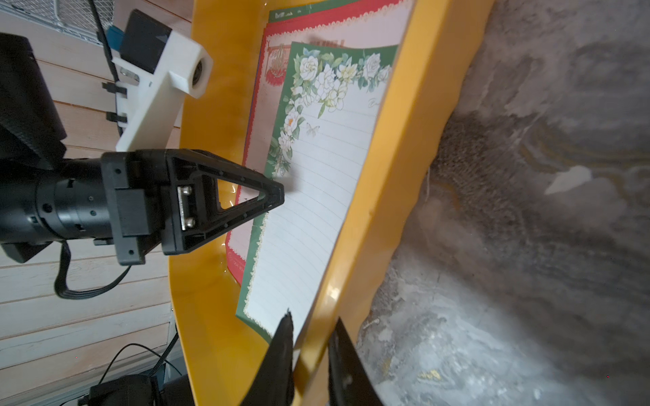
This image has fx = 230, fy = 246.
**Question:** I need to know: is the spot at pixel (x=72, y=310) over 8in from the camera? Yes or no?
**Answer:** yes

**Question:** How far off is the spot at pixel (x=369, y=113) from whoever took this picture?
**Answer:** 13.3cm

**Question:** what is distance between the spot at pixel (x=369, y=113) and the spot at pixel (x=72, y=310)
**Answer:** 67.2cm

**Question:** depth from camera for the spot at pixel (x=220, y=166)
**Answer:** 15.2cm

